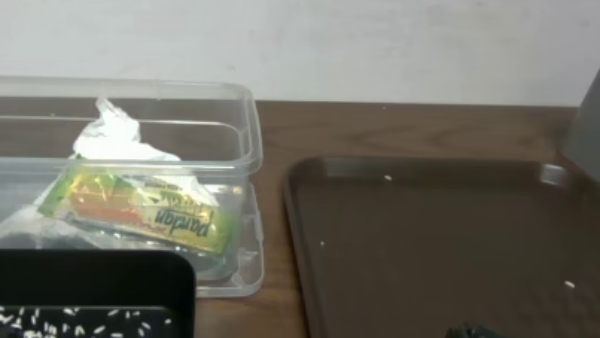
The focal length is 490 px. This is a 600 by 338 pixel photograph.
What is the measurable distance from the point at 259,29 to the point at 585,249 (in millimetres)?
396

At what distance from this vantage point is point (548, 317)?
1.143 feet

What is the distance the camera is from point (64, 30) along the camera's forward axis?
1.771ft

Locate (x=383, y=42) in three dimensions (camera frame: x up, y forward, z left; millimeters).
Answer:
(155, 615, -99)

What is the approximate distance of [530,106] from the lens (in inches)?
27.31

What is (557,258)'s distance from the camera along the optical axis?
1.336 ft

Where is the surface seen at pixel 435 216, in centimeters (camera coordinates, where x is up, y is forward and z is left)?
(-4.2, 43.8, -11.6)

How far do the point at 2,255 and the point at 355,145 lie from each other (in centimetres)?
37.1

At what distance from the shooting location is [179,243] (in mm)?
331

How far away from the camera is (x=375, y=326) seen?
1.052 ft

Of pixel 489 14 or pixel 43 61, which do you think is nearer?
pixel 43 61

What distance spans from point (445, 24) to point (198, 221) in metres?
0.42

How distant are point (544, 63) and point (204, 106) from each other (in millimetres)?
484

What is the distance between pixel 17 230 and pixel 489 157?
467 millimetres

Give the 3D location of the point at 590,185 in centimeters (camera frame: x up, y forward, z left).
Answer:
(-1.6, 49.8, -27.4)

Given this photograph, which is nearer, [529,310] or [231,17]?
[529,310]

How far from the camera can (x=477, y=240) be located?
41.5 centimetres

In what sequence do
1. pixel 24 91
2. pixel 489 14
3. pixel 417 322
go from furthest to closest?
pixel 489 14, pixel 24 91, pixel 417 322

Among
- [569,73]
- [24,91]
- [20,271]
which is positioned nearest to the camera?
[20,271]

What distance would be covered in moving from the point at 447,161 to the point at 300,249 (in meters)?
0.21

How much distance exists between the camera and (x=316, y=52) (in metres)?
0.61

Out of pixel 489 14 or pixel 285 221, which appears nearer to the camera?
pixel 285 221

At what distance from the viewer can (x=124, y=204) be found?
0.34 metres
